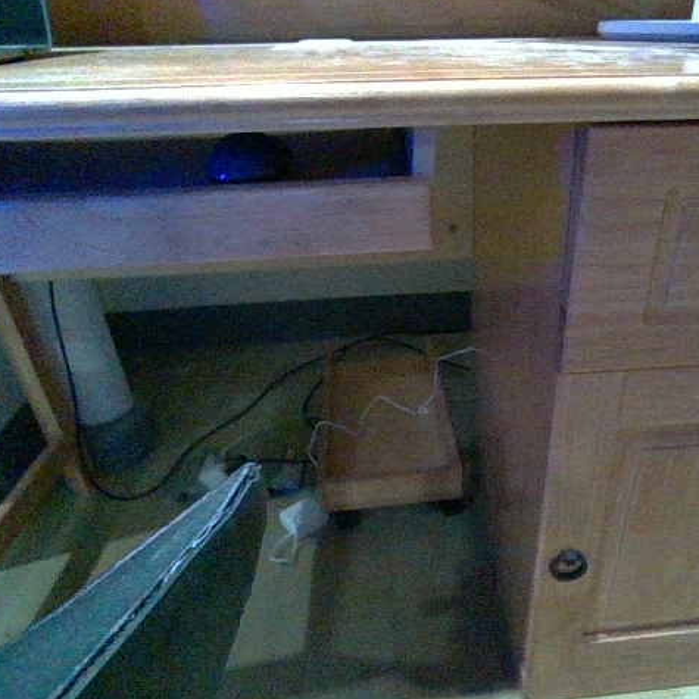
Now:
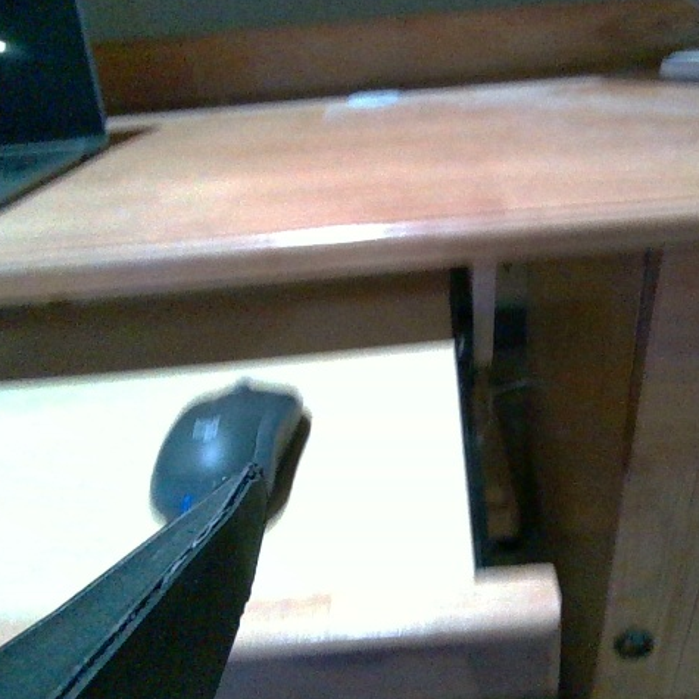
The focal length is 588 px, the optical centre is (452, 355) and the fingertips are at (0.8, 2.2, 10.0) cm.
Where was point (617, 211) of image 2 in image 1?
[546, 81]
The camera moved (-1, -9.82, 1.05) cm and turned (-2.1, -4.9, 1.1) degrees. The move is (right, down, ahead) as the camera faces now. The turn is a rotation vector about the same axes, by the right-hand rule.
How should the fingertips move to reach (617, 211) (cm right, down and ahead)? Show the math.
Same point in image 1: (546, 81)
Lens distortion: small
Without the rotation = (546, 81) rotated by (2.1, 4.9, -1.1) degrees = (595, 47)
Disparity in y = 47 − 211 = -164 px
Pixels from centre = 47 − 355 = -308 px
Depth = (focal length × move down − pixels from centre × move ahead) / disparity = (588 × (-9.82) − (-308) × 1.05) / (-164) = (-5774.16 − (-323.4)) / (-164) = -5450.76 / (-164) = 33.2 cm
Right of the camera = (x − centre x) × depth / focal length = (617 − 452) × 33.2 / 588 = 9.3 cm
Down from the camera = (y − centre y) × depth / focal length = (211 − 355) × 33.2 / 588 = -8.1 cm
From the fingertips = (right, down, depth) − fingertips = (9.3, -8.1, 33.2) − (0.8, 2.2, 10.0) = (8.5, -10.3, 23.2) cm
Between the fingers? no
